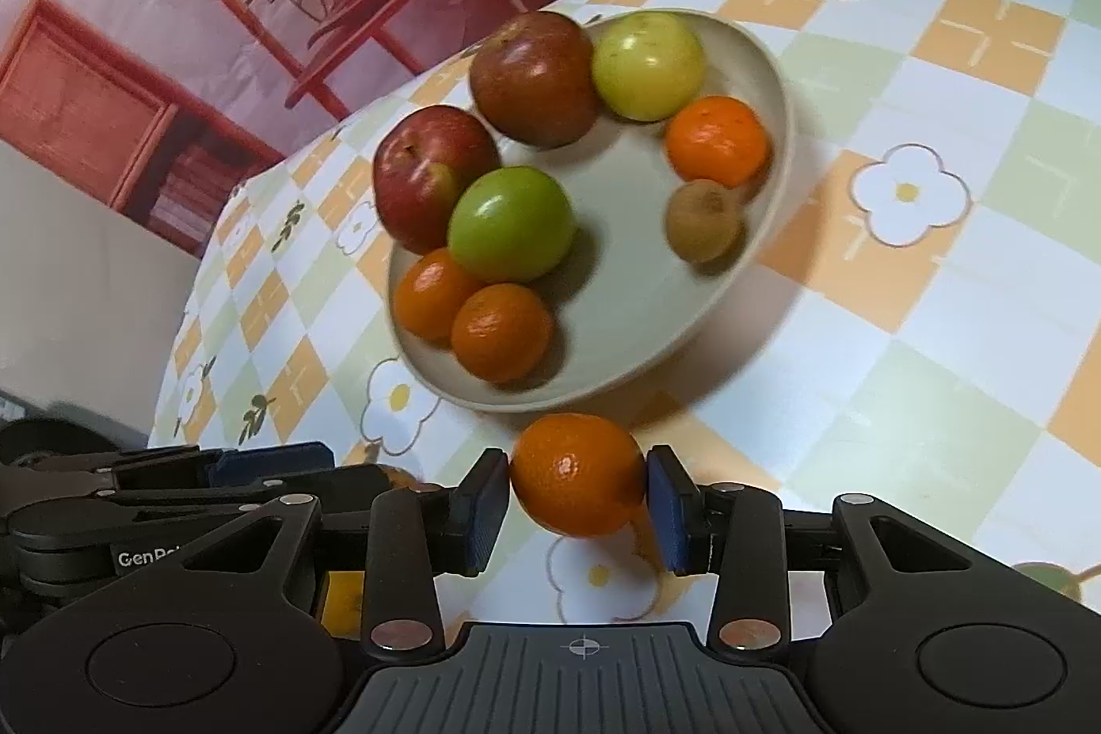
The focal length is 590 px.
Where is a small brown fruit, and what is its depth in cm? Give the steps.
Pixel: (703, 214)
Endpoints: (692, 181), (712, 260)
Span in pixels = √((712 - 692)² + (260 - 181)²) = 81 px
True span ≈ 2.7 cm
Depth = focal length × true span / span in pixels = 590 × 2.7 / 81 = 19.7 cm
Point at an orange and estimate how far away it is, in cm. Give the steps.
Pixel: (575, 464)
Endpoints: (577, 413), (577, 537)
Span in pixels = 537 - 413 = 124 px
True span ≈ 3.0 cm
Depth = focal length × true span / span in pixels = 590 × 3.0 / 124 = 14.3 cm
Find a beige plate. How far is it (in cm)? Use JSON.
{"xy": [624, 300], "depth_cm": 21.9}
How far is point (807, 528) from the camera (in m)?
0.087
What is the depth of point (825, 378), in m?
0.169
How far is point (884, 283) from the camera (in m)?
0.169
